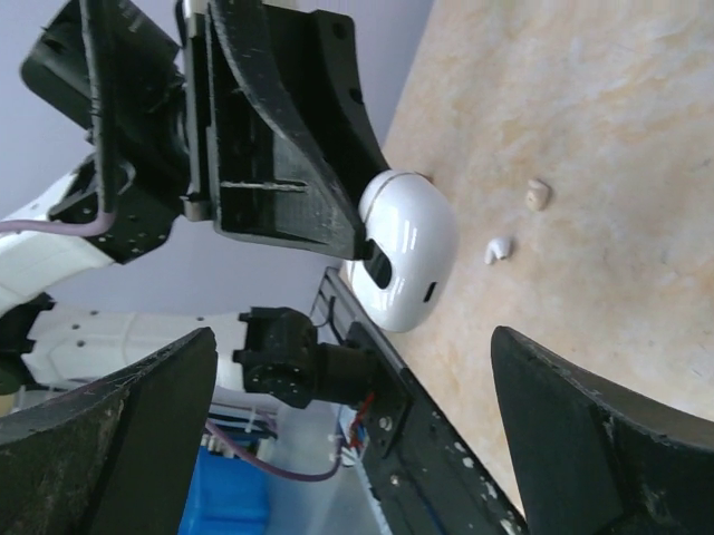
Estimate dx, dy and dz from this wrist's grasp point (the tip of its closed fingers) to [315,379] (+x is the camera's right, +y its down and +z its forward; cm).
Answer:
(-4.1, 9.2, 34.0)

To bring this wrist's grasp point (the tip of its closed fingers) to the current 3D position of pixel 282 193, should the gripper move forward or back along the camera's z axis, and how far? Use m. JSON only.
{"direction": "forward", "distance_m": 0.048}

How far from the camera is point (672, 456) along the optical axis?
62 millimetres

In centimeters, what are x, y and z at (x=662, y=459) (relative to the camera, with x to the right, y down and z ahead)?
(4.2, 2.6, 6.4)

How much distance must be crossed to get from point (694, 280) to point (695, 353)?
0.04 meters

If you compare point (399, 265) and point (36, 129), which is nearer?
point (399, 265)

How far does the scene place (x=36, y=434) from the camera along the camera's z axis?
0.07 metres

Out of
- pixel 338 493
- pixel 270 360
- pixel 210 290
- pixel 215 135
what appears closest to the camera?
pixel 215 135

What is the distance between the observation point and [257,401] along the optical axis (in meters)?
0.85

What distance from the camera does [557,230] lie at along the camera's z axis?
1.100ft

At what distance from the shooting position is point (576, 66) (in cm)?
36.1

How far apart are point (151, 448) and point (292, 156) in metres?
0.12

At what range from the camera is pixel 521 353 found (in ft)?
0.40

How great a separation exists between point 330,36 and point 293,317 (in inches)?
12.83

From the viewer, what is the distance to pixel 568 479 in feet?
0.30

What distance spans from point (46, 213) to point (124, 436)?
0.987 feet

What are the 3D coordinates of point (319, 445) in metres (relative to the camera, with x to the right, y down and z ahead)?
(-0.049, 0.237, 0.641)

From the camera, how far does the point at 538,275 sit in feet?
1.12

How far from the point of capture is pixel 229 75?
0.20 m

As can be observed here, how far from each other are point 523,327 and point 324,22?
0.24 metres

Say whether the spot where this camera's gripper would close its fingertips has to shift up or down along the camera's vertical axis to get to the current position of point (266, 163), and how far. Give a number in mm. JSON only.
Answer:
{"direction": "up", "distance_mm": 65}

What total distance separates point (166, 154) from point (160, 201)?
0.03 meters

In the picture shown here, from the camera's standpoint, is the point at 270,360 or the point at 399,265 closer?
the point at 399,265

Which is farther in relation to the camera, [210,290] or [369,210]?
[210,290]

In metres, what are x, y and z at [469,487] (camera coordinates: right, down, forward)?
(0.082, 0.162, 0.350)

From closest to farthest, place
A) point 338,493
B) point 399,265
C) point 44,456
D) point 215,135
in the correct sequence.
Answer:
point 44,456 < point 399,265 < point 215,135 < point 338,493

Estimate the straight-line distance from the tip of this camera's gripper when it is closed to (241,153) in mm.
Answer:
106
